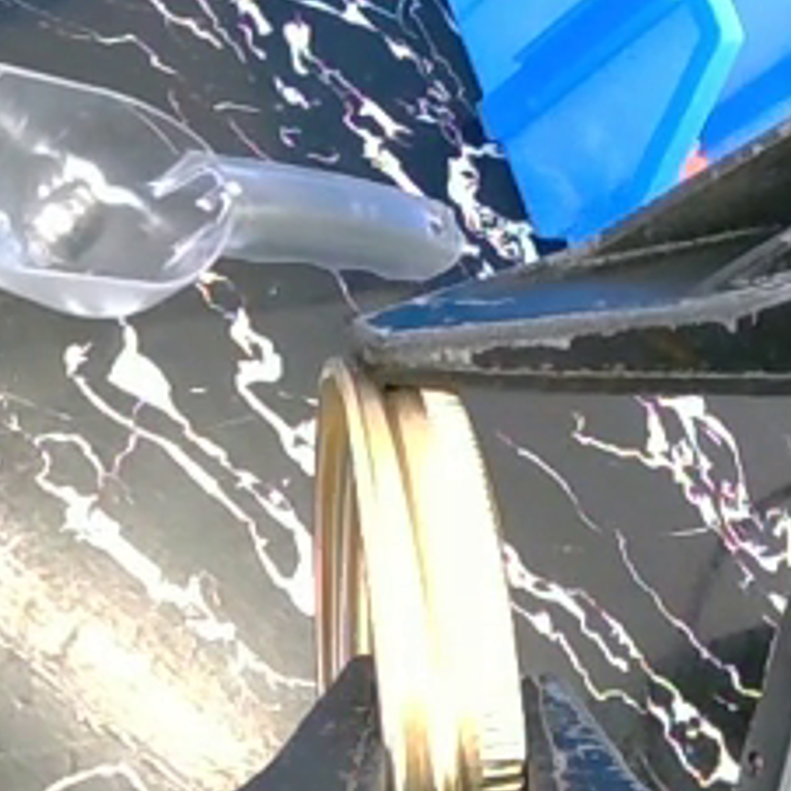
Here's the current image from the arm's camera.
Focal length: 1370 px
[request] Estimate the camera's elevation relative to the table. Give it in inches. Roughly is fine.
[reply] 12
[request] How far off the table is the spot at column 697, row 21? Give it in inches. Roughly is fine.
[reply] 4
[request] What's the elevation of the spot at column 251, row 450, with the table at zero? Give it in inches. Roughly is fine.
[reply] 0
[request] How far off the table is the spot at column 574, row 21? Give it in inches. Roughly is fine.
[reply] 2
